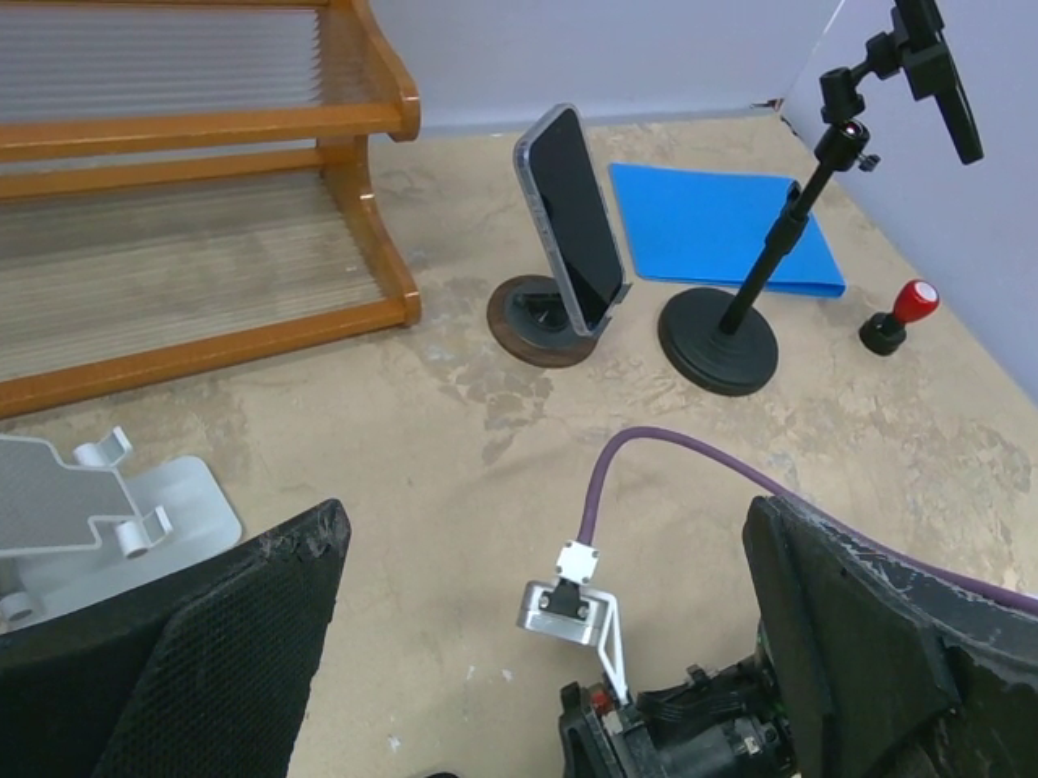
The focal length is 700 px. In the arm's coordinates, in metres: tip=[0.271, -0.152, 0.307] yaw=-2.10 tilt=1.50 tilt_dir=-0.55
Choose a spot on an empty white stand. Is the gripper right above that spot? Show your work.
Empty white stand: at (54, 500)
Going straight down, the gripper lands at: (413, 768)
Gap right in the picture ≈ -0.181 m
Gap up in the picture ≈ 0.082 m
Picture right, in the arm's axes = (cos(yaw), sin(yaw)) = (cos(-2.10), sin(-2.10)) = (-0.505, -0.863)
Picture up, in the arm's axes = (-sin(yaw), cos(yaw)) = (0.863, -0.505)
Move = gap right × picture right + gap up × picture up = -0.181 × (-0.505, -0.863) + 0.082 × (0.863, -0.505) = (0.162, 0.115) m
Target = tip + move = (0.271, -0.152) + (0.162, 0.115) = (0.433, -0.037) m
Length of the move = √(0.162² + 0.115²) = 0.199 m
Lined up (within 0.02 m)? 0.199 ≥ 0.02, so no
